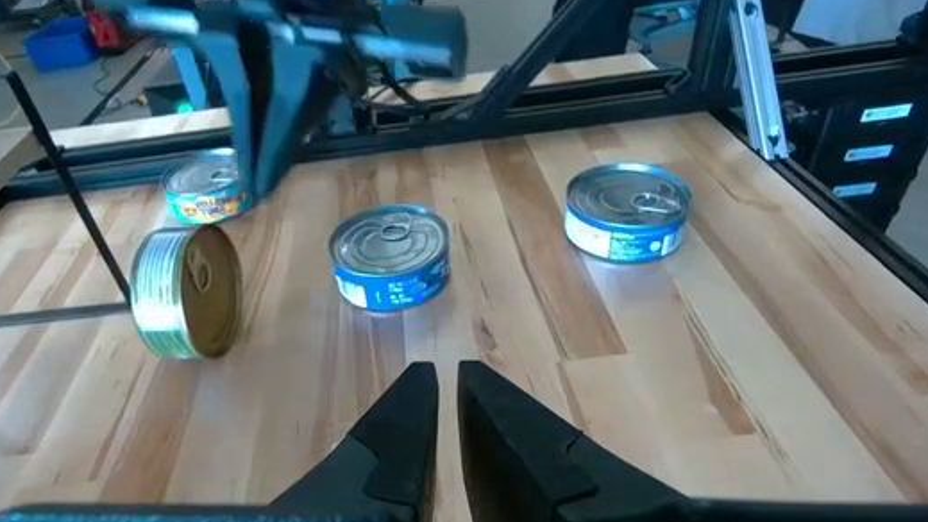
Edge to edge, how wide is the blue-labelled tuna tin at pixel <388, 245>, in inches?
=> I'd estimate 3.1 in.
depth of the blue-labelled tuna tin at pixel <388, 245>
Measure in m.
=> It's roughly 0.404 m from the lens.
